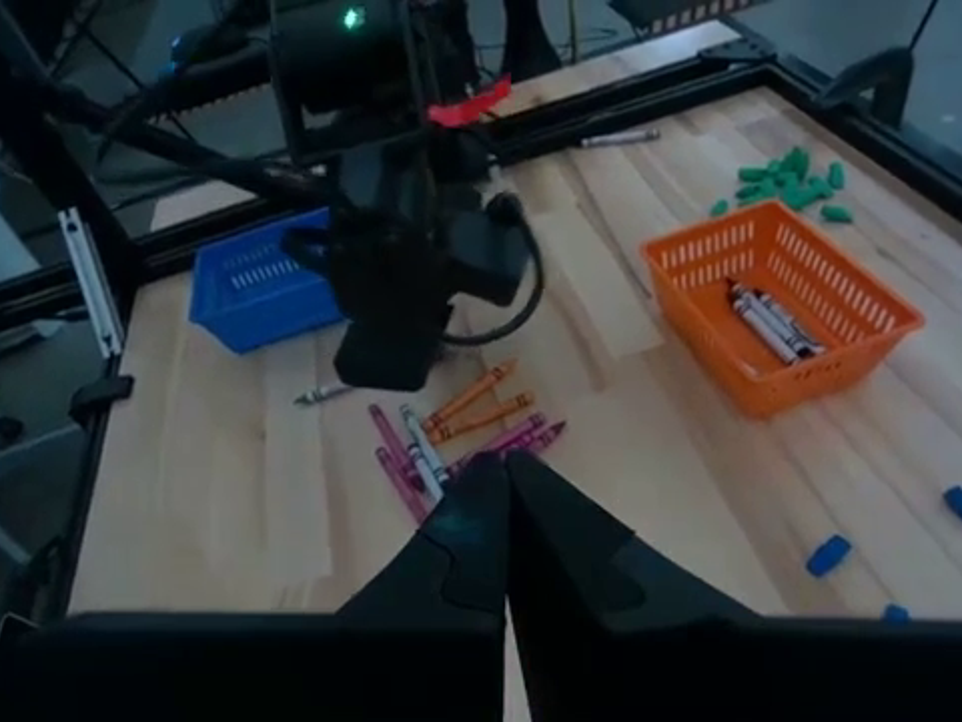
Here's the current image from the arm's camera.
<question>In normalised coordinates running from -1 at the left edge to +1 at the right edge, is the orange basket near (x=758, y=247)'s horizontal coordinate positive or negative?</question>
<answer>Positive.</answer>
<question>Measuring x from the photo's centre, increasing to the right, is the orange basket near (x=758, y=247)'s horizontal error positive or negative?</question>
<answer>Positive.</answer>
